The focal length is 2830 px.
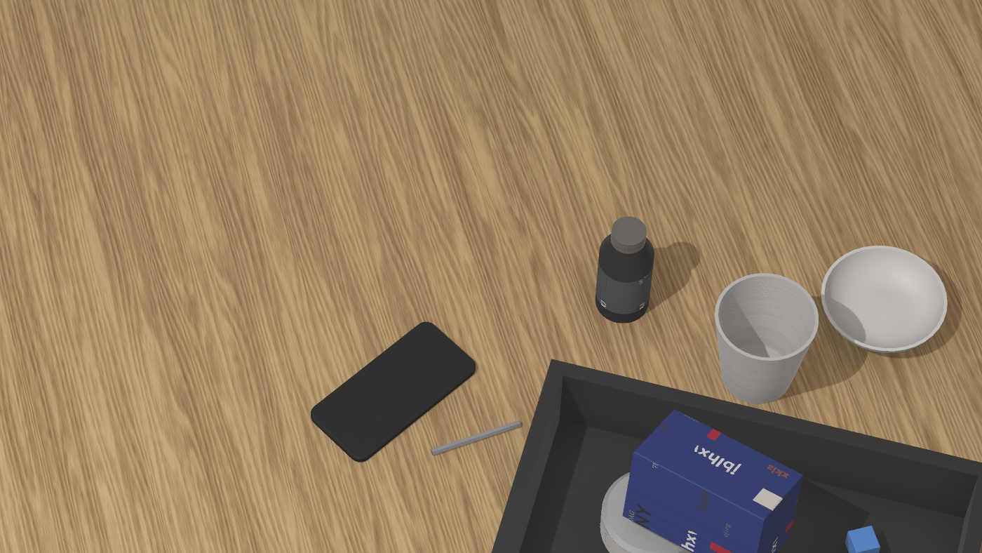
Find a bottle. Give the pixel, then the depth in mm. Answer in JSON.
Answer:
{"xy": [624, 271], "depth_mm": 2425}

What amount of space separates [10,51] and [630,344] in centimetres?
65.5

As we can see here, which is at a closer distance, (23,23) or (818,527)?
(818,527)

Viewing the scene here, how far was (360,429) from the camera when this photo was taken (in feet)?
7.928

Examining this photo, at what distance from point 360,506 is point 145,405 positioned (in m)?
0.211

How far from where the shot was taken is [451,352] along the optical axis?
8.074 ft

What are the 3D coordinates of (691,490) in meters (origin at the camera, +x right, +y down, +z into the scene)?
(0.161, 0.171, 2.257)

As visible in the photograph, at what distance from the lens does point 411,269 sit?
2.518 m

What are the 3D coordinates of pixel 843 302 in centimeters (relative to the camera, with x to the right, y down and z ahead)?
(31.2, 2.3, 249.9)

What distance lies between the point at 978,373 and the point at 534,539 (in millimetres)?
424

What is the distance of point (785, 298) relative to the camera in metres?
2.422

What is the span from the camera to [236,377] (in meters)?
2.453

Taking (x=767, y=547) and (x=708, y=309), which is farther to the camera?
(x=708, y=309)

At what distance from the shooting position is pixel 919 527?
2.379 metres

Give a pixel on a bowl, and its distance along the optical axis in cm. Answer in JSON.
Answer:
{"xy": [884, 299], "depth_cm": 250.4}

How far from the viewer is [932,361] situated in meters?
2.474

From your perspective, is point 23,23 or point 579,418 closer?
point 579,418

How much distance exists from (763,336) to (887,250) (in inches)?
5.62

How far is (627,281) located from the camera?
7.986 ft
